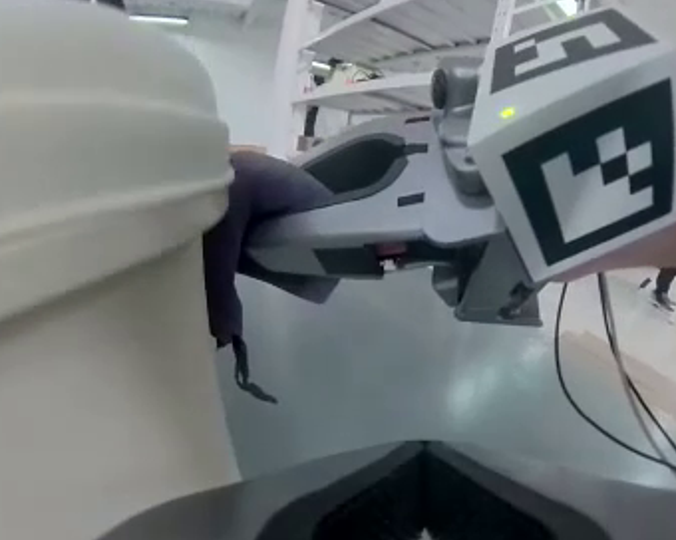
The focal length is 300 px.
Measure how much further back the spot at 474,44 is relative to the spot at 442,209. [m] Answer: 1.287 m.
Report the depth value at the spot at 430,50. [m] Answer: 1.680 m.
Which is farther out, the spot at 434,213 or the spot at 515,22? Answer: The spot at 515,22.
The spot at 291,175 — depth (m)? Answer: 0.152 m.
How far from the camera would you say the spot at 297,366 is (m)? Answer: 0.590 m.
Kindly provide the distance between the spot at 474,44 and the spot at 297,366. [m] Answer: 1.903 m.
